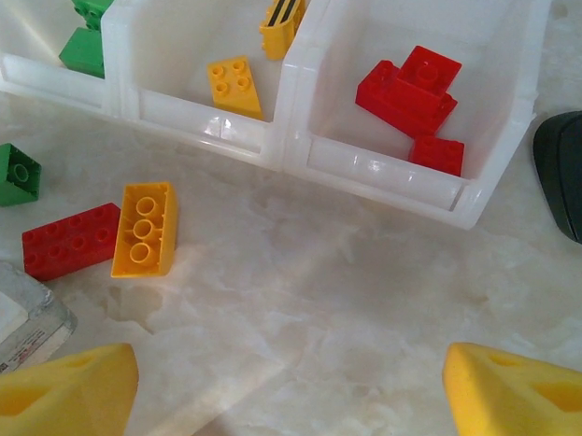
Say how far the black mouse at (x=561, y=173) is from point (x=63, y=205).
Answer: 34.2 cm
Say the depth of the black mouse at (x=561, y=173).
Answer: 22.8 cm
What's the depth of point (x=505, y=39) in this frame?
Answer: 24.0 cm
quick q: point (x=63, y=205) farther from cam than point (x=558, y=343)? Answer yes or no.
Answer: yes
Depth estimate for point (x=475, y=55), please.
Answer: 29.1 cm
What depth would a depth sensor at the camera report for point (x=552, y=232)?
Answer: 23.9 cm
